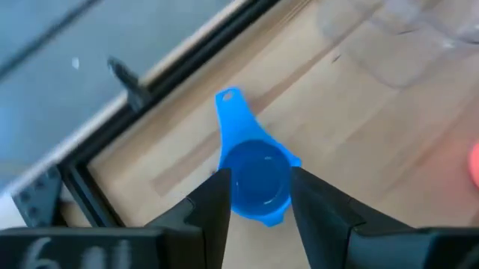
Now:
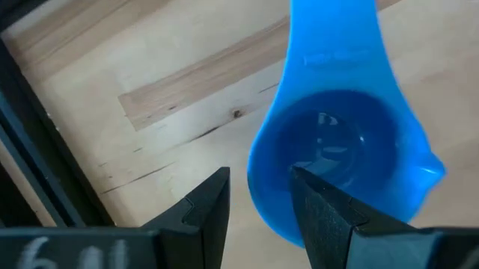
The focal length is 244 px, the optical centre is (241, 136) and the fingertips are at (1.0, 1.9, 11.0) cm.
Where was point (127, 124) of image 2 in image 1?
[156, 195]
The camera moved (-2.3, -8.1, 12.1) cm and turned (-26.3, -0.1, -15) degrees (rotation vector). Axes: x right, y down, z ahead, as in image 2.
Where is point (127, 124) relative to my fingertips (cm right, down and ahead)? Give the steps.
Match in image 1: (156, 195)
Lens distortion: small
Without the rotation = (156, 195) rotated by (26.3, 0.1, 15) degrees = (157, 58)
Disparity in y = 58 - 124 = -66 px
Pixels from centre = 58 - 136 = -78 px
Depth = (focal length * move down - pixels from centre * move ahead) / disparity = (244 * (-8.1) - (-78) * 12.1) / (-66) = (-1976.4 - (-943.8)) / (-66) = -1032.6 / (-66) = 15.6 cm
Right of the camera = (x - centre x) * depth / focal length = (127 - 241) * 15.6 / 244 = -7.3 cm
Down from the camera = (y - centre y) * depth / focal length = (124 - 136) * 15.6 / 244 = -0.8 cm
Offset = (right, down, depth) - fingertips = (-7.3, -0.8, 15.6) - (1.0, 1.9, 11.0) = (-8.3, -2.7, 4.6) cm
Is that point where the fingertips would close? no
